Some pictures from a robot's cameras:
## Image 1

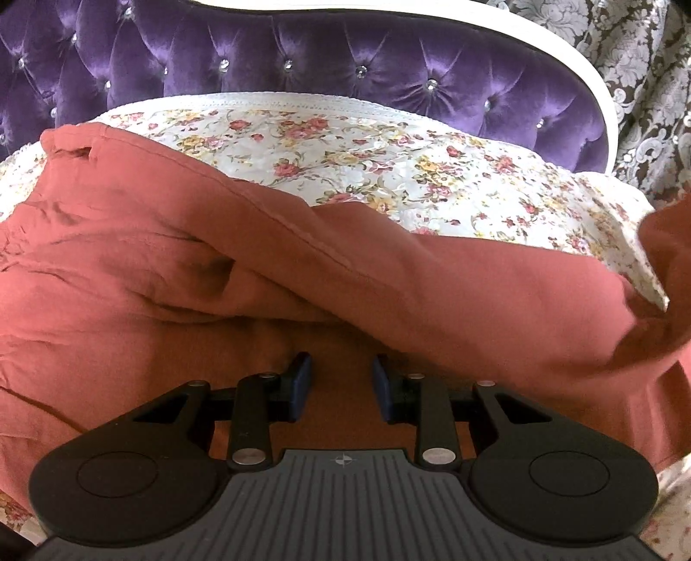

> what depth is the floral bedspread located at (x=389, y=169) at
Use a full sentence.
The camera is separated from the floral bedspread located at (x=389, y=169) by 0.281 metres.
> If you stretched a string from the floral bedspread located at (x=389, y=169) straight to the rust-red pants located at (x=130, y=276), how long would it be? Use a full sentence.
The vector from the floral bedspread located at (x=389, y=169) to the rust-red pants located at (x=130, y=276) has a length of 0.232 metres.
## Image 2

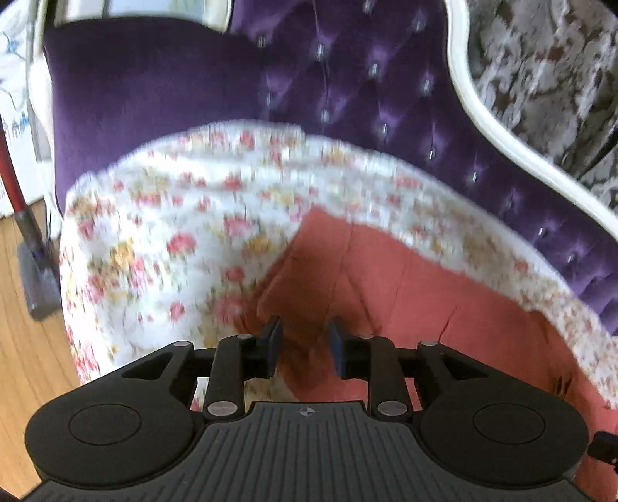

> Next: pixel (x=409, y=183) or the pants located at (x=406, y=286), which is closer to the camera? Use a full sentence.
Checking pixel (x=409, y=183) against the pants located at (x=406, y=286), the one with less depth is the pants located at (x=406, y=286).
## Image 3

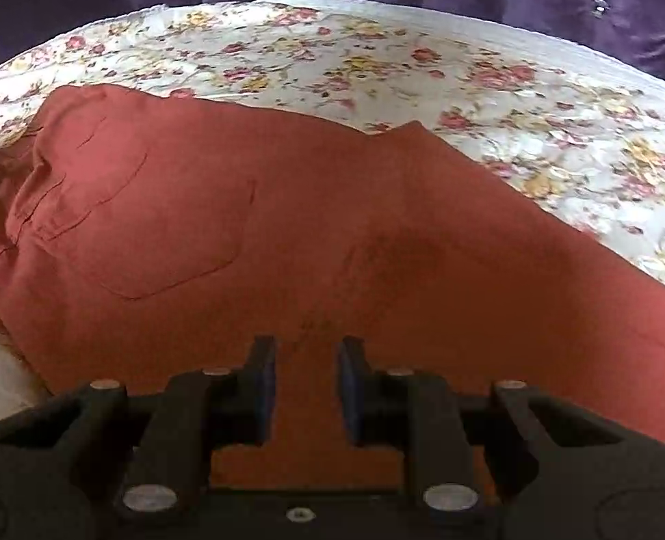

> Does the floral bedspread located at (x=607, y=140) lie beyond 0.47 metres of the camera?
No
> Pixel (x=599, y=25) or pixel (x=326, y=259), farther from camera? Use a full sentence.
Depth comparison of pixel (x=599, y=25) and pixel (x=326, y=259): the farther is pixel (x=599, y=25).
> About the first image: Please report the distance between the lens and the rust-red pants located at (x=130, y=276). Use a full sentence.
The rust-red pants located at (x=130, y=276) sit 0.142 metres from the camera.
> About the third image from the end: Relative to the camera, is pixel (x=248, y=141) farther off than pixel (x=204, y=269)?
Yes
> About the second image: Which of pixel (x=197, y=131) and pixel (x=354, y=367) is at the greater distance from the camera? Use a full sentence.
Of the pair pixel (x=197, y=131) and pixel (x=354, y=367), the one farther out is pixel (x=197, y=131).
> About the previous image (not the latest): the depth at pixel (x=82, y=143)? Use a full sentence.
The estimated depth of pixel (x=82, y=143) from the camera is 0.226 metres.
